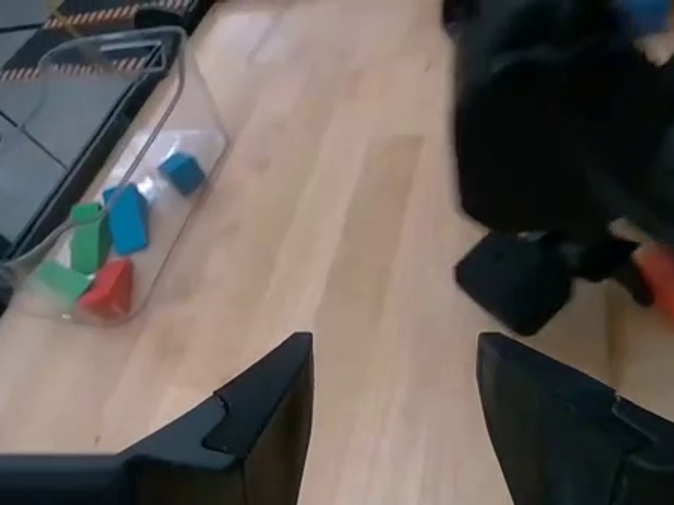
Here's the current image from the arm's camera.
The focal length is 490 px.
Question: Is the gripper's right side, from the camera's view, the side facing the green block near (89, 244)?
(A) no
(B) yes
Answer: (A) no

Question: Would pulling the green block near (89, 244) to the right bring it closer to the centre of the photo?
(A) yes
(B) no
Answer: (A) yes

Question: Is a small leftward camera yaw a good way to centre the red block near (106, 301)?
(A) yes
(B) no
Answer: (A) yes

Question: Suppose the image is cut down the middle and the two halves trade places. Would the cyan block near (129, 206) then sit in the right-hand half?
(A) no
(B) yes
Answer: (B) yes

